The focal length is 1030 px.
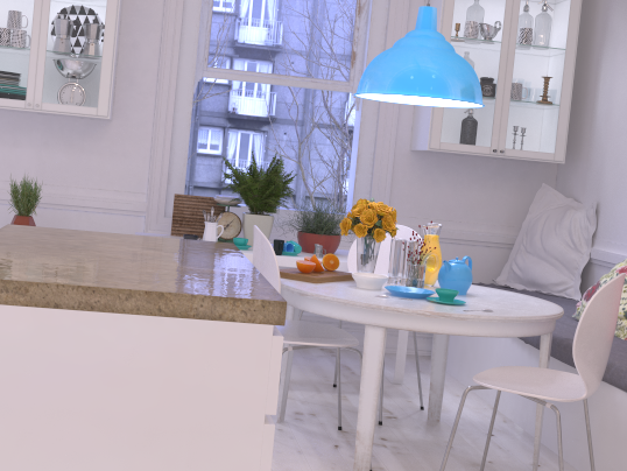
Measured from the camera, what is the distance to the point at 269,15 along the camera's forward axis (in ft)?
20.4

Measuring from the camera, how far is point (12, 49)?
5.48m

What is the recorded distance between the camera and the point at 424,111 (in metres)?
6.03

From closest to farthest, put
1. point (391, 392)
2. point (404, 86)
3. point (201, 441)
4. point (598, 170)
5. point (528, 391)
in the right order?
point (201, 441) → point (528, 391) → point (404, 86) → point (391, 392) → point (598, 170)

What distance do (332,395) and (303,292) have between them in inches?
51.4

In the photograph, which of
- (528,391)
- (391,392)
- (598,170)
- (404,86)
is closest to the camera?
(528,391)

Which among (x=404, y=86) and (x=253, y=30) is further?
(x=253, y=30)

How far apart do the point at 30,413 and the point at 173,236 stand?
3.95m

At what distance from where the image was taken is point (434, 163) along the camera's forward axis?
20.7ft

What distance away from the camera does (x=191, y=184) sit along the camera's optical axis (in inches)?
371

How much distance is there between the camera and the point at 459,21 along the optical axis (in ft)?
19.3

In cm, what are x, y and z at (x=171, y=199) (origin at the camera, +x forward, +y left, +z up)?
(612, 84, 21)

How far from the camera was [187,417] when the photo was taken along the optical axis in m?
1.89

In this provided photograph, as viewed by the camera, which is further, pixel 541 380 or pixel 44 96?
pixel 44 96

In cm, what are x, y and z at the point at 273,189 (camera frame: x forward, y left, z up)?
(557, 22, 25)

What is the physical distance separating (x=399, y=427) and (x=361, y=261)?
29.8 inches

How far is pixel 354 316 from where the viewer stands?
3.69m

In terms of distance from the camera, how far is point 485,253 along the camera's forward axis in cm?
642

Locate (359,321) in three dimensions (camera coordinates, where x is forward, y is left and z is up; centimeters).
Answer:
(368, -16, -30)

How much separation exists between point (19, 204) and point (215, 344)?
150 inches

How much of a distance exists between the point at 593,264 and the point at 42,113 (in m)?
3.23

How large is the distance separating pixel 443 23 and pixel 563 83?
2.58ft

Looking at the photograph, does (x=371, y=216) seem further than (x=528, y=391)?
Yes
